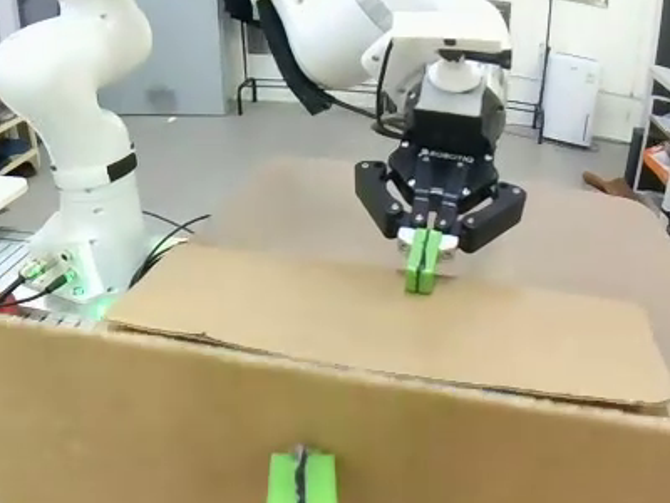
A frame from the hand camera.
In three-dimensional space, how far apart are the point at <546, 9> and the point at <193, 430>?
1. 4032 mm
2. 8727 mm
1
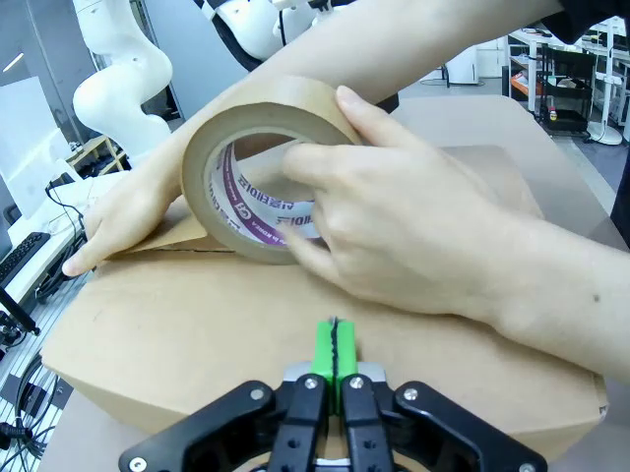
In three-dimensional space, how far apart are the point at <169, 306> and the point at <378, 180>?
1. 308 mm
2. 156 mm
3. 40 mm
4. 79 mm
2
